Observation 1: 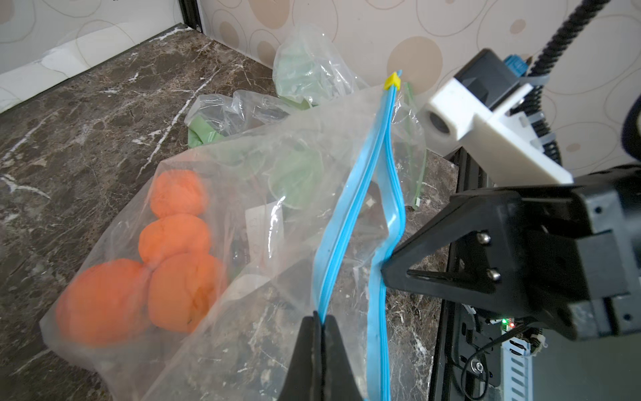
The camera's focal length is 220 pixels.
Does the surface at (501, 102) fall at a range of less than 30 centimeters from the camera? yes
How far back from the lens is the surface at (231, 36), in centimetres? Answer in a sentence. Relative to the camera, the surface at (231, 36) sits at a depth of 58.0 centimeters.
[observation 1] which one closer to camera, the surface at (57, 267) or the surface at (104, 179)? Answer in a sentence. Between the surface at (57, 267) and the surface at (104, 179), the lens is nearest to the surface at (57, 267).
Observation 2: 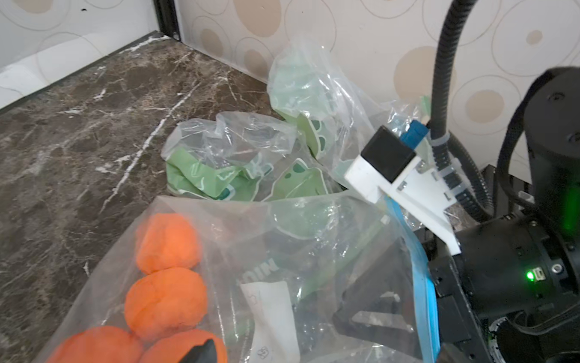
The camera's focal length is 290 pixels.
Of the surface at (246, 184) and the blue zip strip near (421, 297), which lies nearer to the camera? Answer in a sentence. The surface at (246, 184) and the blue zip strip near (421, 297) differ in depth, and the closer of them is the blue zip strip near (421, 297).
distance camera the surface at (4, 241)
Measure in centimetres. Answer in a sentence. From the viewpoint of this photo, the surface at (4, 241) is 35.6 centimeters away.
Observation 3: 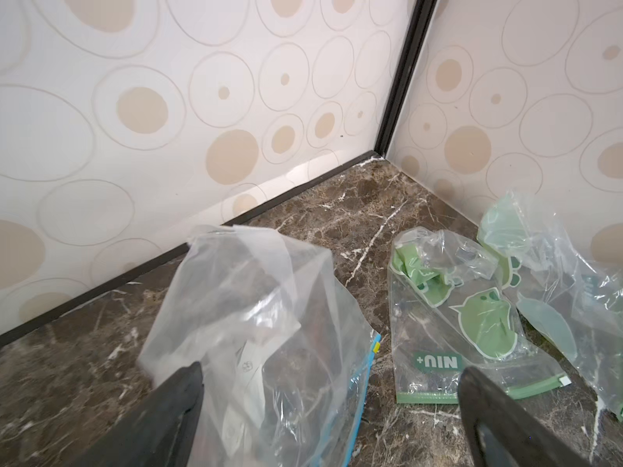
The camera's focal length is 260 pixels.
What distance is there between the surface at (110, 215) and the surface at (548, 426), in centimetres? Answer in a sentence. The straight-line distance between the surface at (110, 215) and the surface at (548, 426) is 69.3 centimeters.
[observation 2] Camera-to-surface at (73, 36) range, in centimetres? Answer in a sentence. The range from the camera to the surface at (73, 36) is 56.0 centimeters.
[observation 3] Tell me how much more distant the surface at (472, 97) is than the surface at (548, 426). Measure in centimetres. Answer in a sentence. With the surface at (548, 426) set to zero depth, the surface at (472, 97) sits at 19.0 centimeters.
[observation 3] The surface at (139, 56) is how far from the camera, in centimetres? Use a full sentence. The camera's distance to the surface at (139, 56) comes out to 31.9 centimeters.
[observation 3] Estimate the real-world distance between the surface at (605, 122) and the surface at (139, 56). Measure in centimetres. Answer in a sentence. The distance of the surface at (605, 122) from the surface at (139, 56) is about 68.9 centimeters.
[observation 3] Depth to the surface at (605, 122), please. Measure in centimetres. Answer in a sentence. The surface at (605, 122) lies at roughly 39.8 centimeters from the camera.
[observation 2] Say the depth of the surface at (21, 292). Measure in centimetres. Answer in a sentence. Measured from the camera, the surface at (21, 292) is 32.6 centimeters away.
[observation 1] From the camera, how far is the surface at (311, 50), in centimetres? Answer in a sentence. The range from the camera to the surface at (311, 50) is 33.2 centimeters.
